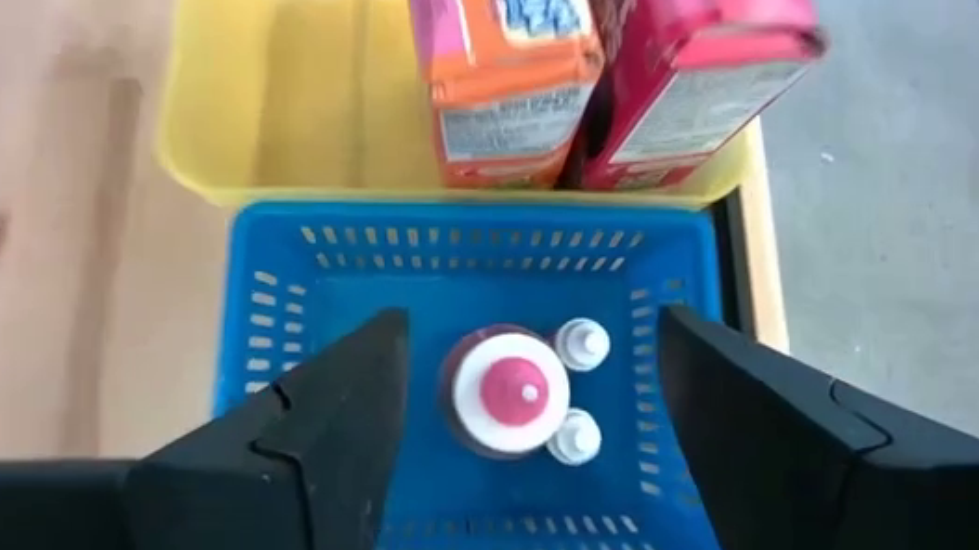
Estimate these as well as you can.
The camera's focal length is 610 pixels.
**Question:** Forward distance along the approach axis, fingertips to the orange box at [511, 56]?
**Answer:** 4 centimetres.

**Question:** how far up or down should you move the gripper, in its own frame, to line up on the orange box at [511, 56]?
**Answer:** 5 centimetres up.

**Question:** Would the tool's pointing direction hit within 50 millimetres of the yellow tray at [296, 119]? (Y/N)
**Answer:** N.

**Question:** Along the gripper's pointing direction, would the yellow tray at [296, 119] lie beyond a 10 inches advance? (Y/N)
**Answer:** N.

